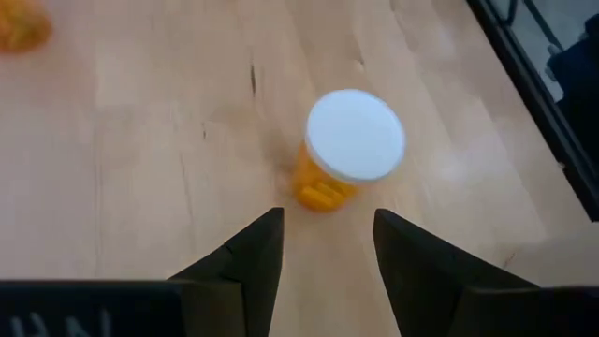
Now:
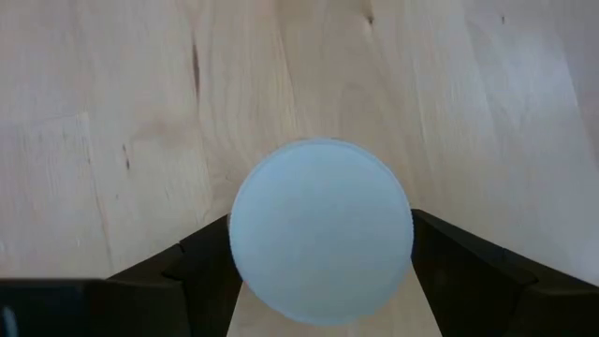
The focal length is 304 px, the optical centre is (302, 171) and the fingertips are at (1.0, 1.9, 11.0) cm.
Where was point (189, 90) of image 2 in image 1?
[248, 90]
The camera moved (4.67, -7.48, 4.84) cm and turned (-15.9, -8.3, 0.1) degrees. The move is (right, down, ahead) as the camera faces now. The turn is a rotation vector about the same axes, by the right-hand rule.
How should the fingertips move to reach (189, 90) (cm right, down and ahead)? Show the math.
Match in image 1: (248, 90)
Lens distortion: small
Without the rotation = (248, 90) rotated by (15.9, 8.3, -0.1) degrees = (289, -8)
Shift in x = 289 - 189 = 100 px
Pixels from centre = 289 - 302 = -13 px
Depth = (focal length * move right - pixels from centre * move ahead) / shift = (304 * 4.67 - (-13) * 4.84) / 100 = (1419.68 - (-62.92)) / 100 = 1482.6 / 100 = 14.8 cm
Right of the camera = (x - centre x) * depth / focal length = (189 - 302) * 14.8 / 304 = -5.5 cm
Down from the camera = (y - centre y) * depth / focal length = (90 - 171) * 14.8 / 304 = -3.9 cm
Offset = (right, down, depth) - fingertips = (-5.5, -3.9, 14.8) - (1.0, 1.9, 11.0) = (-6.5, -5.8, 3.8) cm
Would closing now pinch that exact spot? no
